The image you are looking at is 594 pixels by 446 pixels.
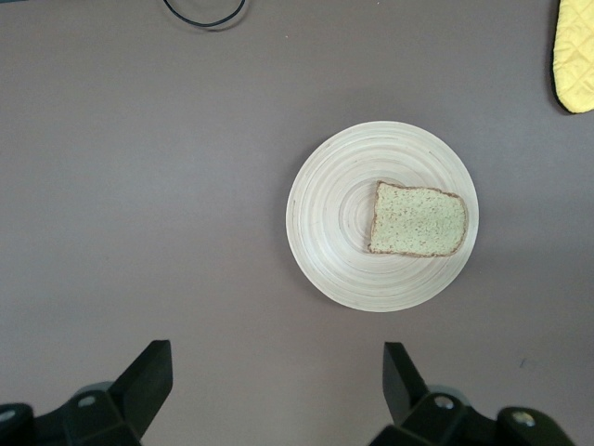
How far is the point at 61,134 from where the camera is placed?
61.6 cm

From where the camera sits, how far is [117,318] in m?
0.645

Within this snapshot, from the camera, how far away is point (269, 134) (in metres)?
0.604

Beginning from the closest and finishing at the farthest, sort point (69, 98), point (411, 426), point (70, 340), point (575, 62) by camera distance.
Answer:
point (411, 426) < point (575, 62) < point (69, 98) < point (70, 340)

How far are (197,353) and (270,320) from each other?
0.484ft

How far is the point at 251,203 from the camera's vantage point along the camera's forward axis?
61.7cm

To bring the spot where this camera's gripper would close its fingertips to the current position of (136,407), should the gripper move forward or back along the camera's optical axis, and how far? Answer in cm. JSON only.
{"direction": "back", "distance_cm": 4.4}

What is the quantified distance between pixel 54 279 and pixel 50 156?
21.8 cm

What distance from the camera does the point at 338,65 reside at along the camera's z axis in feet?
1.927

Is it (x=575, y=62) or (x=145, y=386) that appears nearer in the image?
(x=145, y=386)

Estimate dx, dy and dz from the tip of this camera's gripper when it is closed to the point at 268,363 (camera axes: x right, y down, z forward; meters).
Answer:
(-0.046, 0.182, 0.477)

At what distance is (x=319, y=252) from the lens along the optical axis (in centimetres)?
59.5

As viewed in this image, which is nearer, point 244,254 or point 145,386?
point 145,386

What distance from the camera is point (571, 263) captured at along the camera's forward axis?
60.1cm

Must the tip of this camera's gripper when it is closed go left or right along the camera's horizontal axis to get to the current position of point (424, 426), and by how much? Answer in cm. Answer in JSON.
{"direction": "right", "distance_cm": 4.3}

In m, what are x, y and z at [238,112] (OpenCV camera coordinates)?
(-0.102, -0.191, 0.601)

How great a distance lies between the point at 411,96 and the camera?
0.589 metres

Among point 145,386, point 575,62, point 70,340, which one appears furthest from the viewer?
point 70,340

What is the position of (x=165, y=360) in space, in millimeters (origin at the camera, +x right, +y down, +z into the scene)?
(-55, 55, 147)

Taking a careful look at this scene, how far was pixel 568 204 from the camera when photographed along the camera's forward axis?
592 mm

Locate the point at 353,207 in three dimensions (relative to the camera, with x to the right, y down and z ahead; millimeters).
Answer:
(89, -32, 600)

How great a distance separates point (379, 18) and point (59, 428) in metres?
0.648

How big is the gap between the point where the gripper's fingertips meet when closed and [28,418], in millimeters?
92

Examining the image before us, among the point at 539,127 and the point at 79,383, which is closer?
the point at 539,127

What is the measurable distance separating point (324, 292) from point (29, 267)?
53.1 centimetres

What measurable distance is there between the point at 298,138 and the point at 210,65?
19.0cm

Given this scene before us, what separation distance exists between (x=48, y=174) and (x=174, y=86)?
27.2 cm
